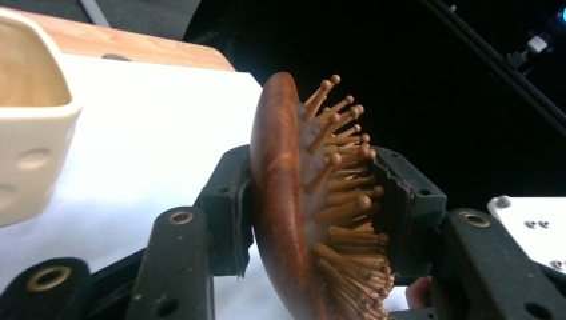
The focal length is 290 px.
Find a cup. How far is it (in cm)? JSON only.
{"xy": [40, 110], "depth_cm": 13.9}
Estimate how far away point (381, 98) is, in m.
1.086
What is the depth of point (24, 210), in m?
0.187
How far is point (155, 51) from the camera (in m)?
0.463
